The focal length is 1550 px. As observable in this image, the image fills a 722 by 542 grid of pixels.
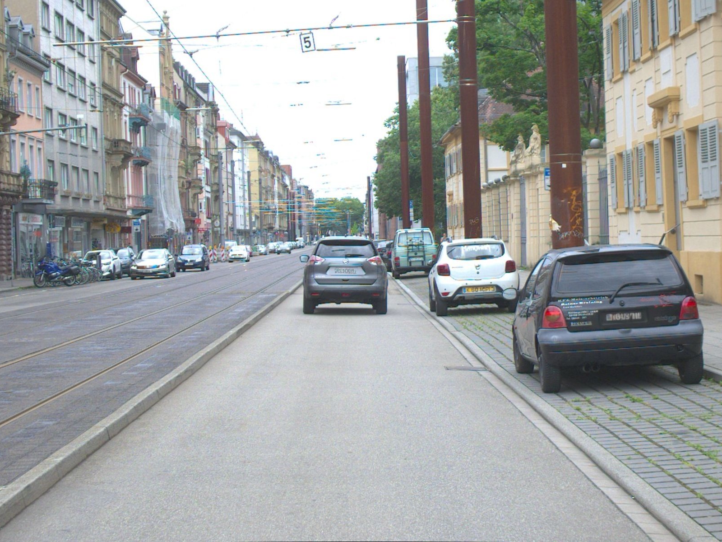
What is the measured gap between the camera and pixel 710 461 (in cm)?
1022

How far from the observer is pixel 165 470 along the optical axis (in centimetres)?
1021

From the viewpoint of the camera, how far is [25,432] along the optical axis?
38.9 feet

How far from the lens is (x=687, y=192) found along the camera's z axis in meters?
31.1

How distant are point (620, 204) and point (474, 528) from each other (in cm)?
3148

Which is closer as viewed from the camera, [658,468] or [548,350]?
[658,468]

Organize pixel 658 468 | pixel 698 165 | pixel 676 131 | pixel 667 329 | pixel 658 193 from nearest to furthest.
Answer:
pixel 658 468, pixel 667 329, pixel 698 165, pixel 676 131, pixel 658 193

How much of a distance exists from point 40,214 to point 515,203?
24.8 meters

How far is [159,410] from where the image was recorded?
13.9 metres

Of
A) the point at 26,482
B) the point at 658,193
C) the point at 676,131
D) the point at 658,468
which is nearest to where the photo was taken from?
the point at 26,482

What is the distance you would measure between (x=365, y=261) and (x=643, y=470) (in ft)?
73.2

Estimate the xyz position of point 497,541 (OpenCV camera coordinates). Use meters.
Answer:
(0.70, 1.38, 7.96)

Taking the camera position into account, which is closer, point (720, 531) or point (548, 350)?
point (720, 531)

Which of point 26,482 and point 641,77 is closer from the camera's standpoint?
point 26,482

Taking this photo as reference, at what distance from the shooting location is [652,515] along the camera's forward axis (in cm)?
864

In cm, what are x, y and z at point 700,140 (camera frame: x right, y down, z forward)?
(635, -243, 2893)

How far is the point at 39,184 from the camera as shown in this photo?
78569 millimetres

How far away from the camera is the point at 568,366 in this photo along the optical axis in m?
14.6

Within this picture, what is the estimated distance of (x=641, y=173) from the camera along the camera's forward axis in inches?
1420

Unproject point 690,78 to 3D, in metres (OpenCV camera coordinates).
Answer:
(6.32, -3.66, 29.65)

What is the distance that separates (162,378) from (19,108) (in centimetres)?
5608

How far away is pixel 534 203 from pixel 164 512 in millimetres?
57959

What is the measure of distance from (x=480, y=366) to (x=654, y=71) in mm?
16167
